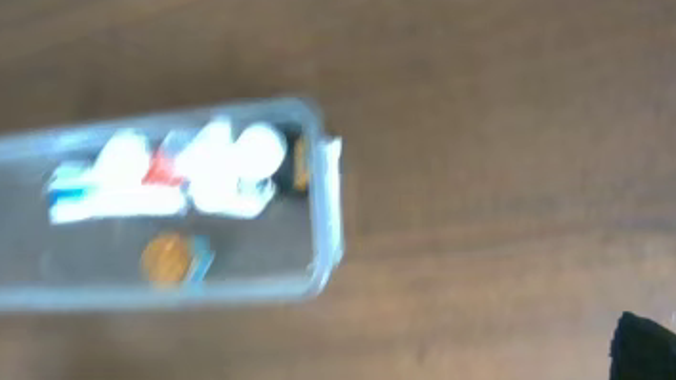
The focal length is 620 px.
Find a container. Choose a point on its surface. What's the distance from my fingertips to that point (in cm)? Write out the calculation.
Where the fingertips would meet: at (264, 361), depth ≈ 9.5 cm
Container: at (27, 266), depth ≈ 59.5 cm
Ahead = object depth − fingertip depth = 59.5 − 9.5 = 50.0 cm
Right of the fingertips ≈ -22.9 cm
Down from the fingertips ≈ 9.3 cm
Distance = √(ahead² + right² + down²) = √(50.0² + (-22.9)² + 9.3²) = 55.8 cm
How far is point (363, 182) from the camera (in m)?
0.498
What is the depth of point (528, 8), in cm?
47.6
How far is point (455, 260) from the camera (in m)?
0.467
